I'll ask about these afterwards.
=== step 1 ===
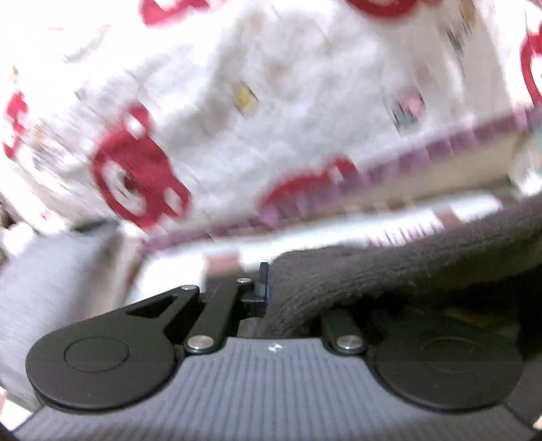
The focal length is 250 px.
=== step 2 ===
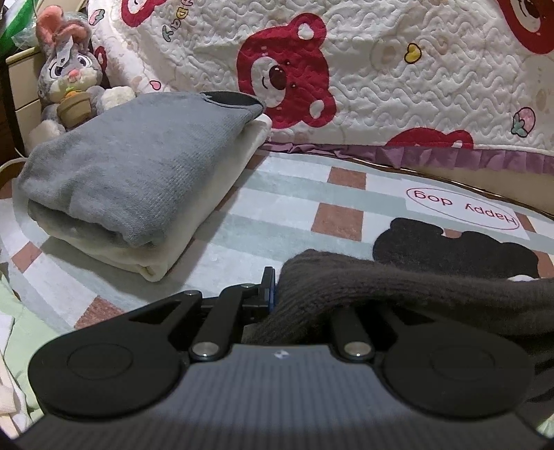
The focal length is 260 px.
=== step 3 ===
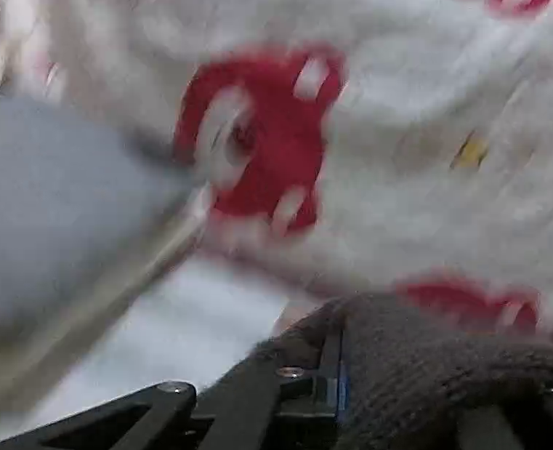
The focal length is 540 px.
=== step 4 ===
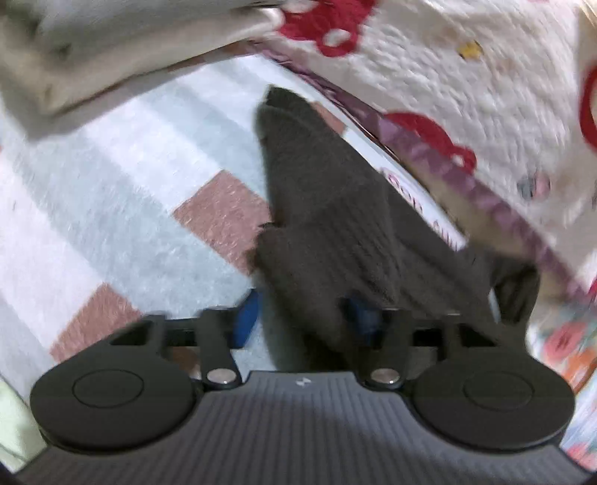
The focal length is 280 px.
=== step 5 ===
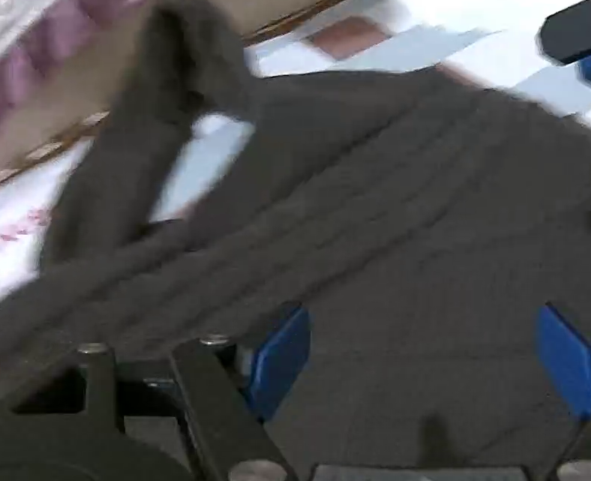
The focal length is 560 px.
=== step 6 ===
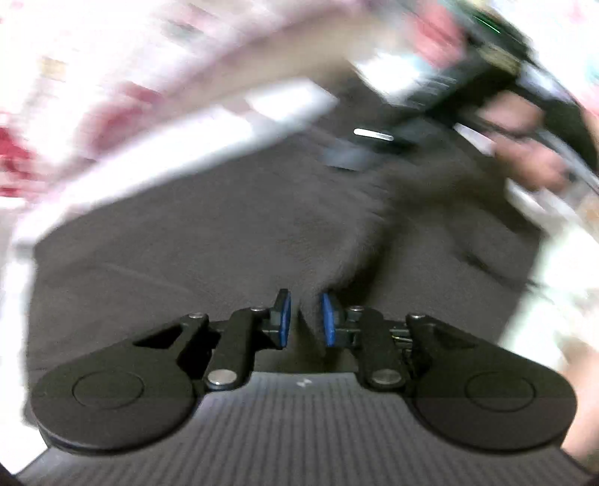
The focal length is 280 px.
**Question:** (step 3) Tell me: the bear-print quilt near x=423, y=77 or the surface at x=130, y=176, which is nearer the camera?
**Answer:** The surface at x=130, y=176.

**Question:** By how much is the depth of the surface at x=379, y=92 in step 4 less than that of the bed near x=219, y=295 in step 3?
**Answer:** 178 mm.

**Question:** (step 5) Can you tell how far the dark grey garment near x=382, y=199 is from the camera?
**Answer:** 343 mm.

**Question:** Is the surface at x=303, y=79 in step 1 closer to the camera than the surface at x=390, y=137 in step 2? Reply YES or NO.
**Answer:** YES.

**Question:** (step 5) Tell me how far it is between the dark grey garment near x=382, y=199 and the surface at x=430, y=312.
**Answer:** 82 mm.

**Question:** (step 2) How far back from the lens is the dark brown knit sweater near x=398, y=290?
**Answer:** 89 mm.

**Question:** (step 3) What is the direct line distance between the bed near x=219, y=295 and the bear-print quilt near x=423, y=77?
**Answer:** 332 mm.

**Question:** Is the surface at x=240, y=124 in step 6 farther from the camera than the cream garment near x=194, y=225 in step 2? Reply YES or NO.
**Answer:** YES.

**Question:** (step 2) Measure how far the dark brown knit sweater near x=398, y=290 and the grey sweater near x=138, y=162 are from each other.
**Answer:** 247 mm.

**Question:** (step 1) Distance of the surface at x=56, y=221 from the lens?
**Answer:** 489 mm.

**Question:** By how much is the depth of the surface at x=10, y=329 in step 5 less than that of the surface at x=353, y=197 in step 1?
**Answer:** 129 mm.

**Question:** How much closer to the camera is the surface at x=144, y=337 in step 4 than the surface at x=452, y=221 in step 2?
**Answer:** 279 mm.

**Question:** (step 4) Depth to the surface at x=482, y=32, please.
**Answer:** 284 mm.

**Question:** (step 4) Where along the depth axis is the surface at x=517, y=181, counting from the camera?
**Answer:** 400 mm.

